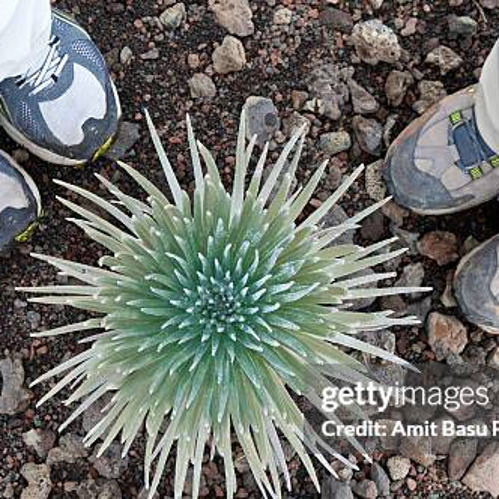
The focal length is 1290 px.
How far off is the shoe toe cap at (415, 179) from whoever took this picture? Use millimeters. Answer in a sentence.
The depth of the shoe toe cap at (415, 179) is 1180 mm.
